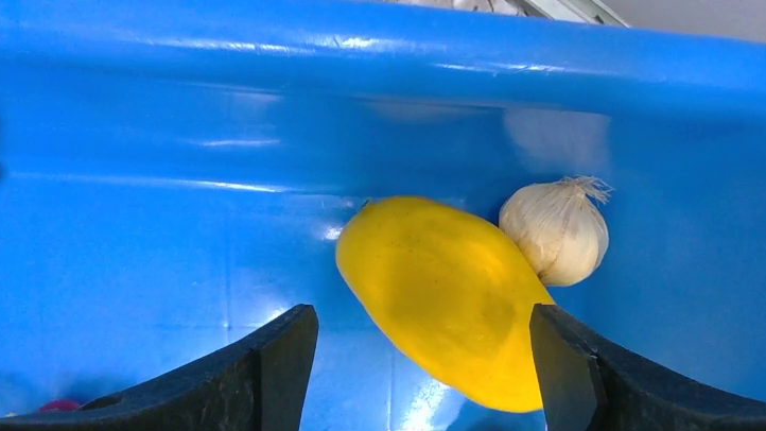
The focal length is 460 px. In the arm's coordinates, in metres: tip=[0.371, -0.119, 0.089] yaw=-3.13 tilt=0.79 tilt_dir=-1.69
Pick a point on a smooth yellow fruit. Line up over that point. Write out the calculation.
Smooth yellow fruit: pixel (437, 273)
Spot straight below the gripper: (420, 304)
Gap right in the picture ≈ 0.006 m
Gap up in the picture ≈ 0.011 m
Picture right, in the arm's axes = (cos(yaw), sin(yaw)) = (cos(-3.13), sin(-3.13)) = (-1.000, -0.012)
Picture up, in the arm's axes = (-sin(yaw), cos(yaw)) = (0.012, -1.000)
Move = gap right · picture right + gap up · picture up = 0.006 · (-1.000, -0.012) + 0.011 · (0.012, -1.000) = (-0.006, -0.011) m
Target = tip + move = (0.371, -0.119) + (-0.006, -0.011) = (0.365, -0.130) m
Distance to move = √((-0.006)² + (-0.011)²) = 0.013 m
Lined up already (within 0.02 m)? 0.013 < 0.02, so yes
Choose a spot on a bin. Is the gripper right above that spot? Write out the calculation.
Bin: pixel (234, 170)
Spot straight below the gripper: (420, 304)
Gap right in the picture ≈ -0.074 m
Gap up in the picture ≈ 0.052 m
Picture right, in the arm's axes = (cos(yaw), sin(yaw)) = (cos(-3.13), sin(-3.13)) = (-1.000, -0.012)
Picture up, in the arm's axes = (-sin(yaw), cos(yaw)) = (0.012, -1.000)
Move = gap right · picture right + gap up · picture up = -0.074 · (-1.000, -0.012) + 0.052 · (0.012, -1.000) = (0.075, -0.051) m
Target = tip + move = (0.371, -0.119) + (0.075, -0.051) = (0.446, -0.170) m
Distance to move = √(0.075² + (-0.051)²) = 0.091 m
Lined up (within 0.02 m)? 0.091 ≥ 0.02, so no
